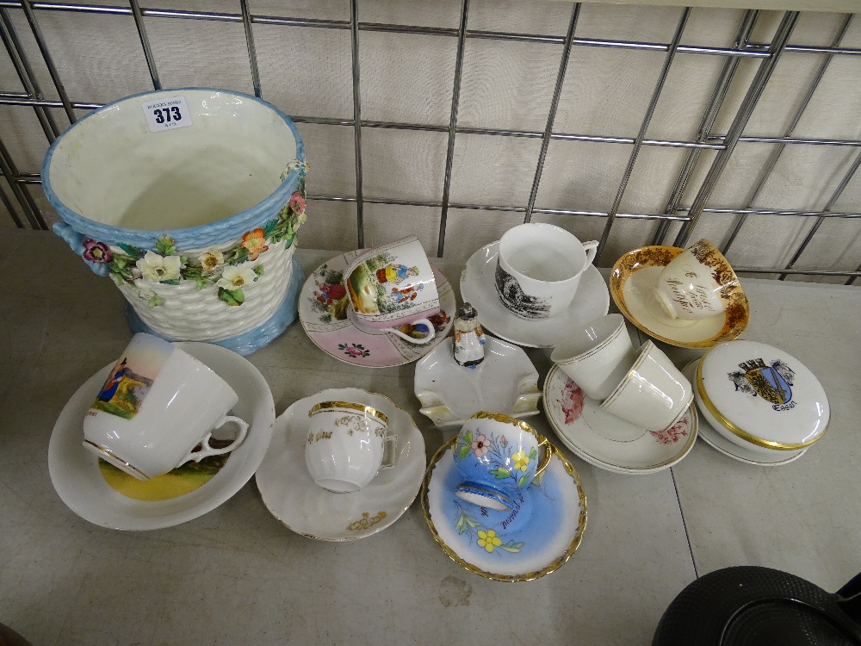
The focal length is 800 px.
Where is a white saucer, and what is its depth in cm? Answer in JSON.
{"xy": [172, 511], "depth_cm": 54.1}
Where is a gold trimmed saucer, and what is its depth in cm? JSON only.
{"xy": [649, 313], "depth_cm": 69.1}
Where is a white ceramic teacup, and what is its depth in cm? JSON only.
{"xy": [159, 410], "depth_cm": 53.2}
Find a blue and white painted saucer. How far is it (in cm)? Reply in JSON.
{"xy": [511, 530], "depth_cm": 55.3}
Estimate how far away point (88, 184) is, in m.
0.589
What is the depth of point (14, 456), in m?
0.592
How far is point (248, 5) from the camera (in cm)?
62.1
